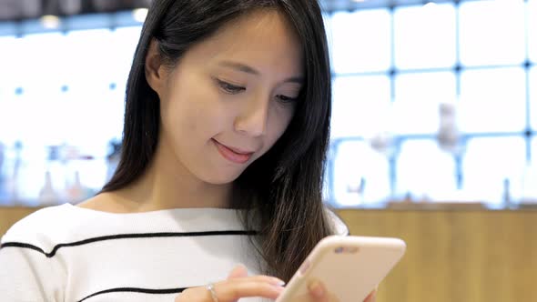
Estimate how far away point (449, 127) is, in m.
3.158
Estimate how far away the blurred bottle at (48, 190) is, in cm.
293.0
